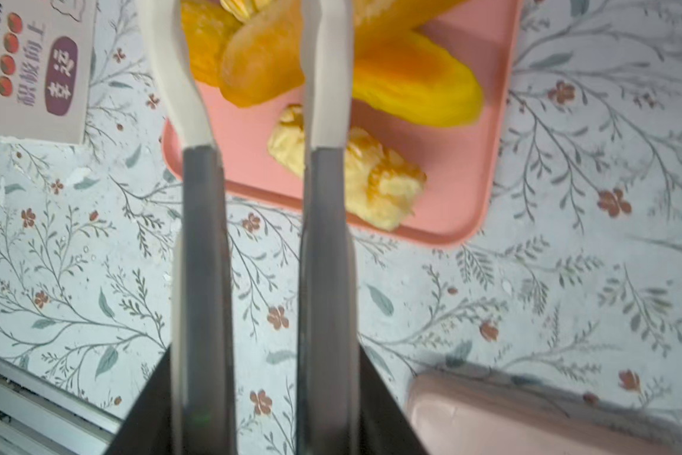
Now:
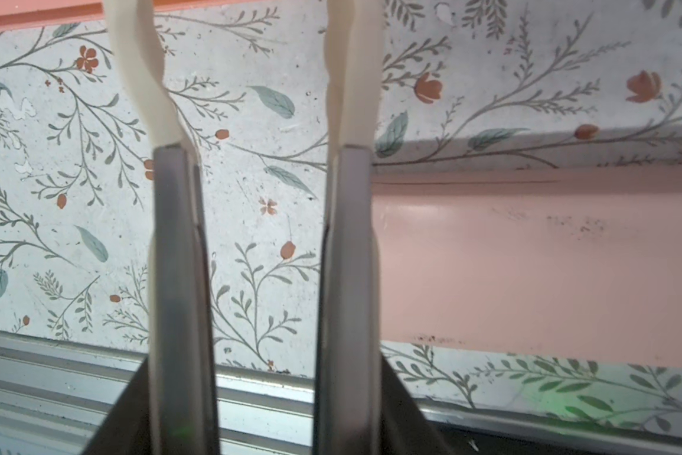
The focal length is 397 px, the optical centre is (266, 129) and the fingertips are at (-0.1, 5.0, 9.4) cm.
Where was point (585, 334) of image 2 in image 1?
out of view
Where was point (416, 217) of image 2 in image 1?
[467, 420]
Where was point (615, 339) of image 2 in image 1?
out of view
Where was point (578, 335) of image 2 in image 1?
out of view
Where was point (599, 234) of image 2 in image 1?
out of view
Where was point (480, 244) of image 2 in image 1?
out of view
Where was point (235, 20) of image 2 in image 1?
[367, 238]
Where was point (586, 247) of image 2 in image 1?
out of view
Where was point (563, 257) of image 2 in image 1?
out of view
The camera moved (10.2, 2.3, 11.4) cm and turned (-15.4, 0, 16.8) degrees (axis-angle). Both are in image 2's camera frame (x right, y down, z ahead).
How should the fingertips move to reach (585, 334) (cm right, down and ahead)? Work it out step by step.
In image 1: out of view, so can't triangulate
Depth ≈ 15.6 cm
Right of the camera ≈ 12.6 cm
Down from the camera ≈ 7.6 cm
Offset = (right, down, depth) - fingertips = (12.6, 7.6, 15.6) - (-0.1, 5.0, 9.4) = (12.7, 2.6, 6.2) cm
Between the fingers? no
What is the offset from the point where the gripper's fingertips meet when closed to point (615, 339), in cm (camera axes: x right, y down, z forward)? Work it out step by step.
In image 1: out of view, so can't triangulate
Depth ≈ 15.3 cm
Right of the camera ≈ 13.5 cm
Down from the camera ≈ 7.6 cm
Offset = (right, down, depth) - fingertips = (13.5, 7.6, 15.3) - (-0.1, 5.0, 9.4) = (13.6, 2.6, 5.9) cm
Between the fingers? no
